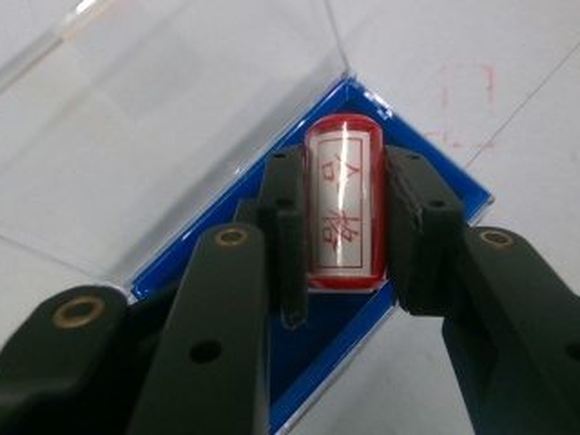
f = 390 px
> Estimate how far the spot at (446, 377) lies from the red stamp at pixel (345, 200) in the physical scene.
Approx. 106 millimeters
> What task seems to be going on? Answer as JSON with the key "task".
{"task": "gripping a small labelled cylinder at an open box, either taking it out or putting it in"}
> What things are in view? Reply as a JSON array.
["red cylinder with a white label", "blue box with a clear lid", "black gripper", "white surface with faint red marks"]
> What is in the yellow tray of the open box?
The tray is blue, not yellow, and a small red cylinder with a white label is held over it.
